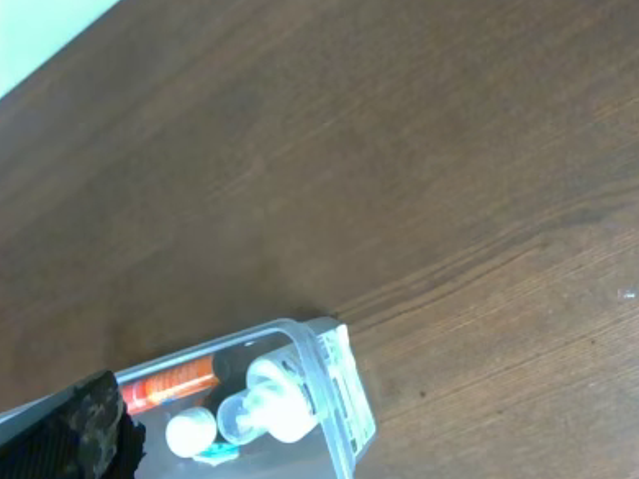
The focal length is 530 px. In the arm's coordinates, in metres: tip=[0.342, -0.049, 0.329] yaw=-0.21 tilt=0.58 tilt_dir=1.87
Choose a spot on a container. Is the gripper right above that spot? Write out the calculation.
Container: pixel (300, 471)
Going straight down, the gripper lands at: (509, 279)
Error right in the picture ≈ -0.182 m
Error up in the picture ≈ -0.174 m
Picture right, in the arm's axes = (cos(yaw), sin(yaw)) = (cos(-0.21), sin(-0.21)) = (0.978, -0.208)
Picture up, in the arm's axes = (-sin(yaw), cos(yaw)) = (0.208, 0.978)
Move = error right · picture right + error up · picture up = -0.182 · (0.978, -0.208) + (-0.174) · (0.208, 0.978) = (-0.214, -0.132) m
Target = tip + move = (0.342, -0.049) + (-0.214, -0.132) = (0.128, -0.181) m
Length of the move = √((-0.214)² + (-0.132)²) = 0.251 m
Lined up (within 0.02 m)? 0.251 ≥ 0.02, so no
